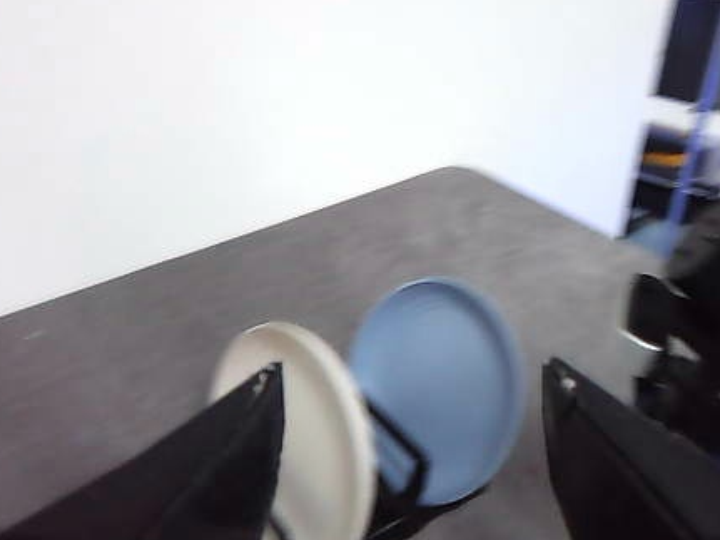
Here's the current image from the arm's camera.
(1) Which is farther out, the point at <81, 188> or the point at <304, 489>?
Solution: the point at <81, 188>
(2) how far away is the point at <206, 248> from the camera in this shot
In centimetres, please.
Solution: around 103.4 centimeters
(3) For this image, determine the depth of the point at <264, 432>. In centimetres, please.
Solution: around 12.2 centimeters
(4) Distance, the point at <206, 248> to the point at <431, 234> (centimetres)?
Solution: around 31.3 centimeters
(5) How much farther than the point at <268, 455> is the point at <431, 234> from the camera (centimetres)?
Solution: around 96.0 centimeters
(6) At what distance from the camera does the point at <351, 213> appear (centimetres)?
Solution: around 112.7 centimeters
